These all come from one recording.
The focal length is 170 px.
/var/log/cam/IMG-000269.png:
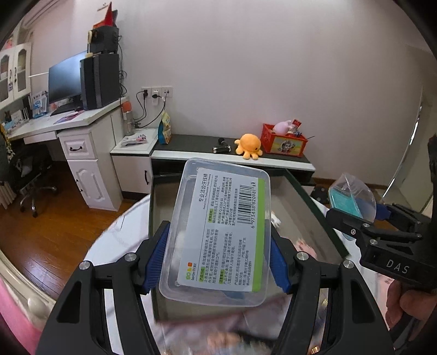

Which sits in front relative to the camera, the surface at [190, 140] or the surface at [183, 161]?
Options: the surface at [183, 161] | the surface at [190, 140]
the surface at [183, 161]
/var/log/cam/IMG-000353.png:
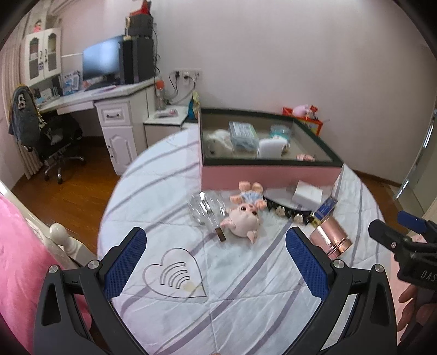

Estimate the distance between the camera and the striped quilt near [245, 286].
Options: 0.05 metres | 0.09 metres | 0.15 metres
0.15 metres
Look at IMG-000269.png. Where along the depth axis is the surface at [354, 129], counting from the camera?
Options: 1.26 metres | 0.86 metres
1.26 metres
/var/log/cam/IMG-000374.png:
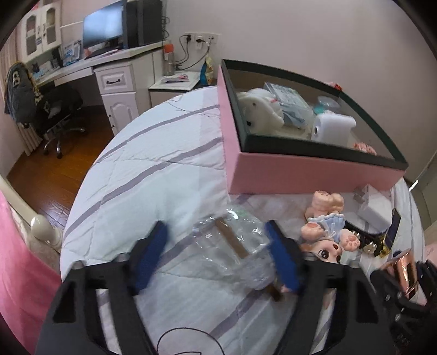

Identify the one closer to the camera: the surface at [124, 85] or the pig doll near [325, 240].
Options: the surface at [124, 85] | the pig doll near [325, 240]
the pig doll near [325, 240]
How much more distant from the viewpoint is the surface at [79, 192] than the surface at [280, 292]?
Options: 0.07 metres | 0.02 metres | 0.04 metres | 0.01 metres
0.04 metres
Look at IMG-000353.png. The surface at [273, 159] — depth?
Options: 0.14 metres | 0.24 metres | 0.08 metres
0.24 metres
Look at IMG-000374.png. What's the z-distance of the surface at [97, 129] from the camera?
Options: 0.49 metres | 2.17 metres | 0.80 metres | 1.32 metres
1.32 metres
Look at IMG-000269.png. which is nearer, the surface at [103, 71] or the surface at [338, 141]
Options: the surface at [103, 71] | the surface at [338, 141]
the surface at [103, 71]
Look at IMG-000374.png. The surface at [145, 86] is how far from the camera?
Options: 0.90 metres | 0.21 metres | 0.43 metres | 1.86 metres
0.90 metres
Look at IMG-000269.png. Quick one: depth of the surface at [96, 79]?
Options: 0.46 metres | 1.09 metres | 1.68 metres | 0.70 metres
0.70 metres
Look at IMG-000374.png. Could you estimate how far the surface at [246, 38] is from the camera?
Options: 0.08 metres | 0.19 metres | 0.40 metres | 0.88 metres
0.88 metres
